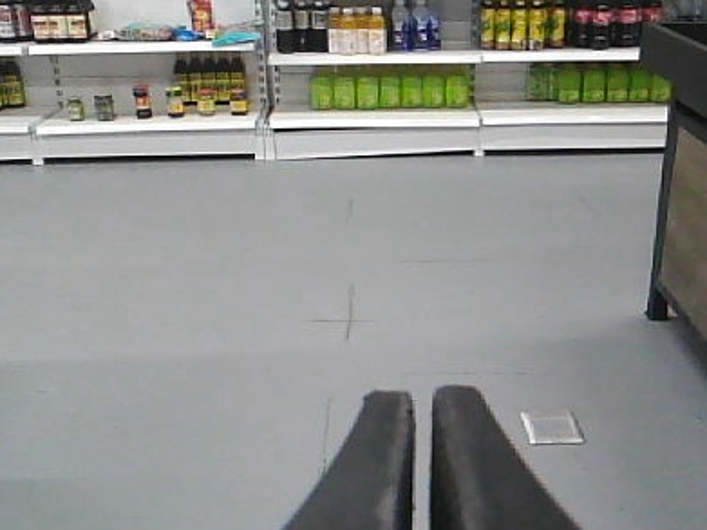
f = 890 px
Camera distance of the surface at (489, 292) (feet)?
8.2 ft
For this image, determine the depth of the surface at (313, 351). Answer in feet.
7.2 ft
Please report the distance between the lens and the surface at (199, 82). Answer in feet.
12.6 ft
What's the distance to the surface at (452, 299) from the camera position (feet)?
8.1 ft
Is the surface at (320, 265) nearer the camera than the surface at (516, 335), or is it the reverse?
The surface at (516, 335)
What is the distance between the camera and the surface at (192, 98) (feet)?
12.6 ft
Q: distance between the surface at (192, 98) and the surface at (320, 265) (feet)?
4.8 ft
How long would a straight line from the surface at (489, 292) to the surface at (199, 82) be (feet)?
6.2 ft
